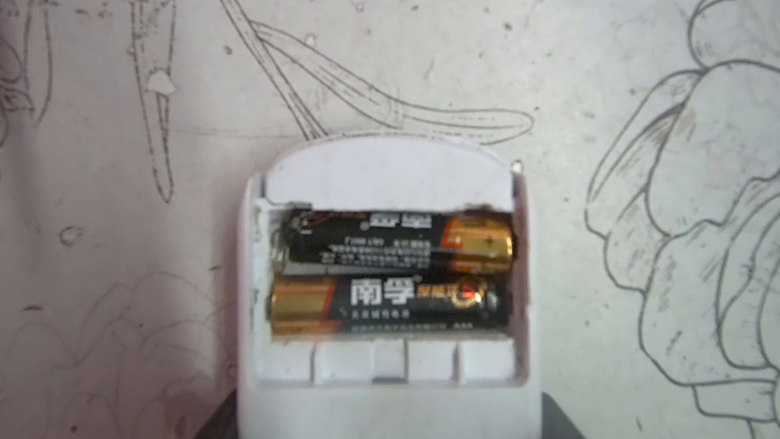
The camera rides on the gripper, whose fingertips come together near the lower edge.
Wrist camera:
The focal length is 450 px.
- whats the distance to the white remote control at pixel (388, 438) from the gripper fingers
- 1.7 cm.
